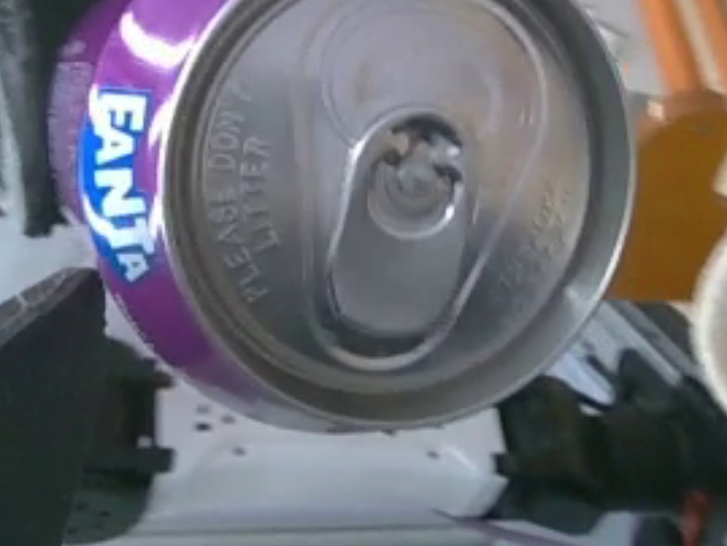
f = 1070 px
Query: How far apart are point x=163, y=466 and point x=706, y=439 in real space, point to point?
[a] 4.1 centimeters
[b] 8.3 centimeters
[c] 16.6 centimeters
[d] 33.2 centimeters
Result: d
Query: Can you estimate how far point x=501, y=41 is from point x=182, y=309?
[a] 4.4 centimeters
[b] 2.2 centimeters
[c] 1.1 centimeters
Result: a
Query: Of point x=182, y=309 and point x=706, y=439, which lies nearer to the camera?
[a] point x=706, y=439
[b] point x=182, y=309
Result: b
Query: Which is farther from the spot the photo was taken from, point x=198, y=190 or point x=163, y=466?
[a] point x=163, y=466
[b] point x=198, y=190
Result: a
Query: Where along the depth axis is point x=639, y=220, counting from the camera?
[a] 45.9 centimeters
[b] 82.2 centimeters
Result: a
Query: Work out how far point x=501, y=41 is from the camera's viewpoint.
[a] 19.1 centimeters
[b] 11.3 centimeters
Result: b
